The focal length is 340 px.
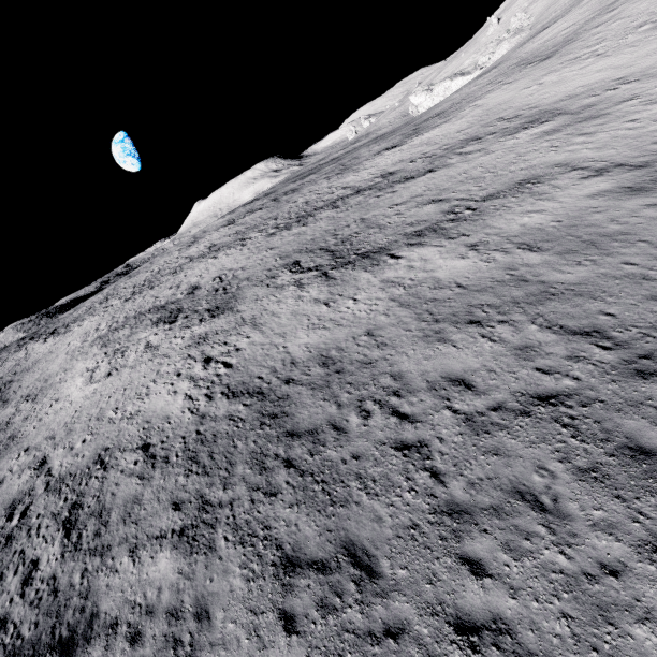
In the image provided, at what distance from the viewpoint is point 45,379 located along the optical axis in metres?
35.2

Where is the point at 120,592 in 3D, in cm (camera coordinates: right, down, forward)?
(-586, 744, 968)

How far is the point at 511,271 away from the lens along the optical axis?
14.4 m

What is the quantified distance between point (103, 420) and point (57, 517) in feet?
20.4

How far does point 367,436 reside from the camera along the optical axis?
34.6 ft

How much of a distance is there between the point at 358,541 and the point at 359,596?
1090mm

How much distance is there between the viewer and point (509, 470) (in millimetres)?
8124

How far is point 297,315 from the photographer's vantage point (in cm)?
1912

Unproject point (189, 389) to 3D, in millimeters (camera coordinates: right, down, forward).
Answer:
(-7059, 3078, 17494)

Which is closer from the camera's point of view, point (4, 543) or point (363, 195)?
point (4, 543)

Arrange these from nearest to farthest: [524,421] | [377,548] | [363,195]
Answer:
[377,548] → [524,421] → [363,195]

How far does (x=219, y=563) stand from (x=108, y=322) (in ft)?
140

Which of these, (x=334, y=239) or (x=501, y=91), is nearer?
(x=334, y=239)

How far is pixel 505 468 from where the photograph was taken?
26.9 feet

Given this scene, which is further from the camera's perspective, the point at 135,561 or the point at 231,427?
the point at 231,427

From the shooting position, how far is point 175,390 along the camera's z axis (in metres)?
18.0

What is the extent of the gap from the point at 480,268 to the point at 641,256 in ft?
17.8

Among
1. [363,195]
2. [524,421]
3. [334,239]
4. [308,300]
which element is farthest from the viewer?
[363,195]

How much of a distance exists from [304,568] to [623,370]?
9.64 m

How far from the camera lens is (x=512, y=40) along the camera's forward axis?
67239 mm

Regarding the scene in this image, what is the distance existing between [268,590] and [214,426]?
716cm

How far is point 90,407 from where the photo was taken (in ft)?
71.4

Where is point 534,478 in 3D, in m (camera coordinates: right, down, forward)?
(4.71, 3.43, 7.79)
